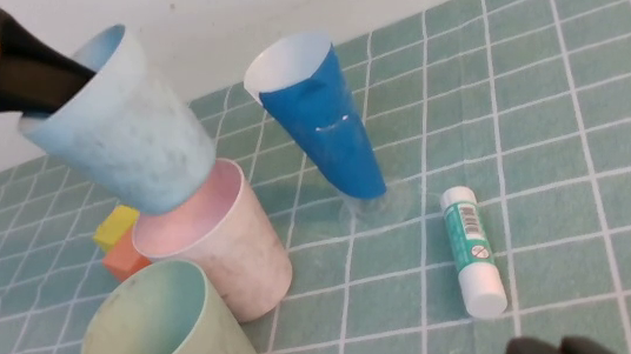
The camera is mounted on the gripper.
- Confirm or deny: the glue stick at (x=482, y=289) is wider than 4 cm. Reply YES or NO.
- NO
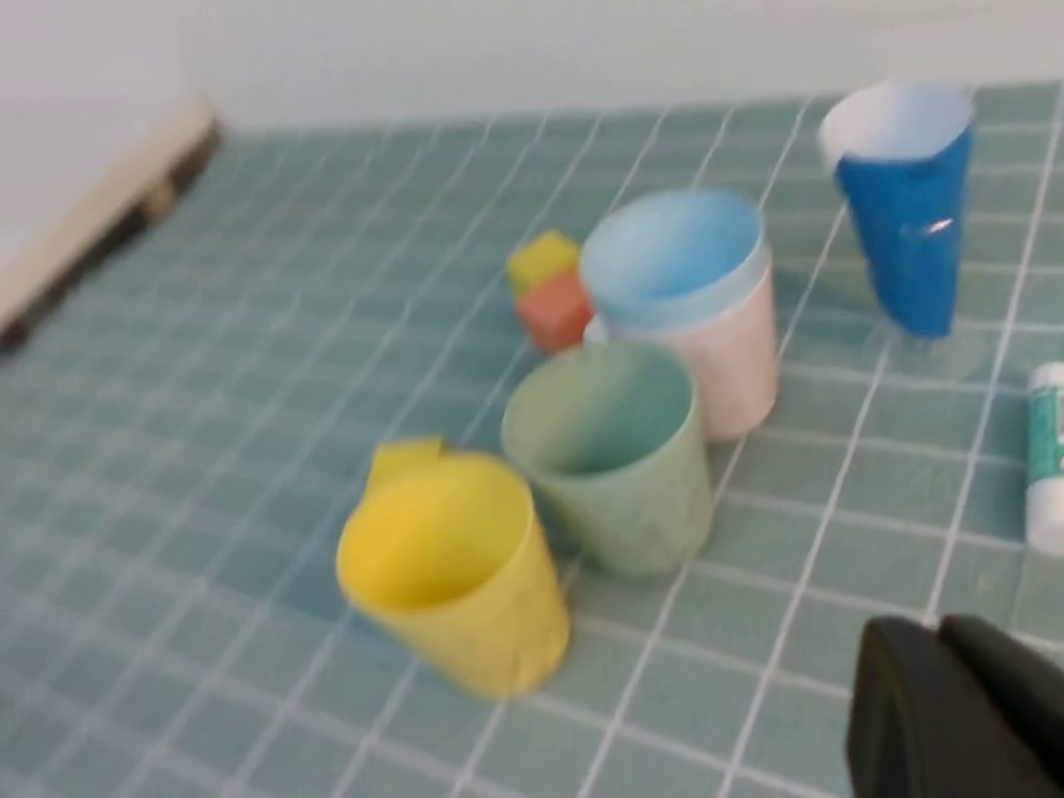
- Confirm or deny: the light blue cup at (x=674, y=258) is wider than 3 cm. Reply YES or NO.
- YES
